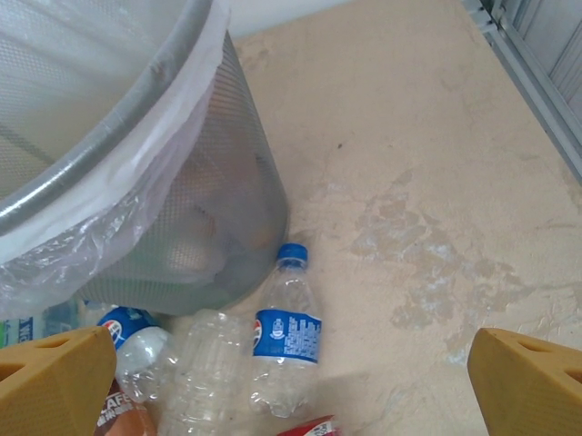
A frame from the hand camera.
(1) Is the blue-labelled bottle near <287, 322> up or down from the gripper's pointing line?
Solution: Move down.
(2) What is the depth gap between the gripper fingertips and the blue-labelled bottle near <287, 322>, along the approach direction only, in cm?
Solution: 17.8 centimetres in the pointing direction.
